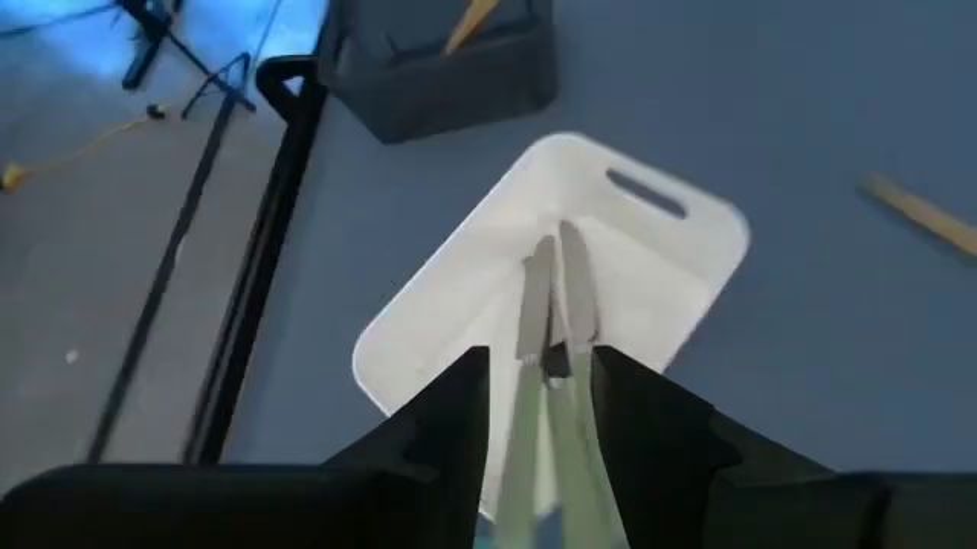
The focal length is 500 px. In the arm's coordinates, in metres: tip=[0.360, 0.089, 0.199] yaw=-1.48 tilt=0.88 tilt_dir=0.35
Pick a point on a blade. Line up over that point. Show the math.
Blade: at (535, 311)
Where the gripper would land: (615, 475)
Gap right in the image ≈ -0.036 m
Gap up in the image ≈ 0.092 m
Image right, in the arm's axes = (cos(yaw), sin(yaw)) = (cos(-1.48), sin(-1.48)) = (0.091, -0.996)
Image up, in the arm's axes = (-sin(yaw), cos(yaw)) = (0.996, 0.091)
Move = gap right × image right + gap up × image up = -0.036 × (0.091, -0.996) + 0.092 × (0.996, 0.091) = (0.088, 0.044) m
Goal = tip + move = (0.360, 0.089) + (0.088, 0.044) = (0.448, 0.133) m
Distance to move = √(0.088² + 0.044²) = 0.098 m
Lined up before the move (within 0.02 m)? 0.098 ≥ 0.02, so no
